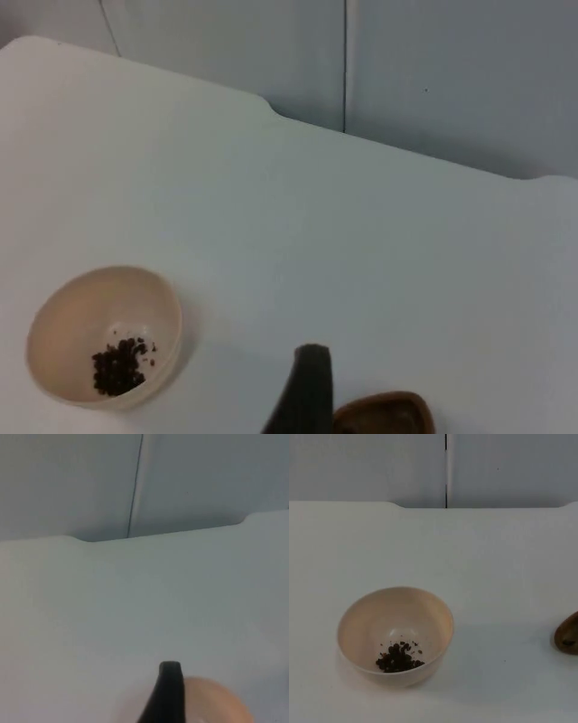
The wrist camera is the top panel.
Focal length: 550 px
Operator: In this image, which is closer: the point at 544,75 or the cup at 385,414?
Robot: The cup at 385,414.
Operator: Which of these is closer to the viewer: the point at 439,118 or the bowl at 54,317?
Robot: The bowl at 54,317.
Operator: From the camera, how far is the point at 57,219? Don't use digits.
Robot: Six hundred ninety-seven millimetres.
Operator: farther from camera: the point at 129,367 than the point at 247,132? Reply YES or NO.
Robot: NO.
